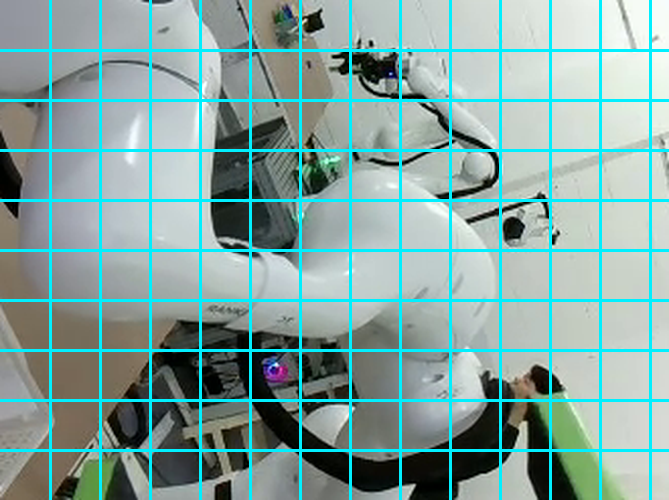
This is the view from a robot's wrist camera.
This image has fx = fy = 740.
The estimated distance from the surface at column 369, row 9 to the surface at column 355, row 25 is 0.4 ft.
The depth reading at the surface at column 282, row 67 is 6.8 ft.
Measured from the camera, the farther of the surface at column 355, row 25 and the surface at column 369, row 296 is the surface at column 355, row 25.
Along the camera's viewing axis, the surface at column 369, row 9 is 12.6 ft out.
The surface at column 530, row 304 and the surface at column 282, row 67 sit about 9.2 ft from each other.
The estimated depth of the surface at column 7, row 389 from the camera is 2.0 ft.
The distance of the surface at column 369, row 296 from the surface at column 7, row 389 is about 1.1 ft.
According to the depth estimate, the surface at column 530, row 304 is 14.4 ft from the camera.
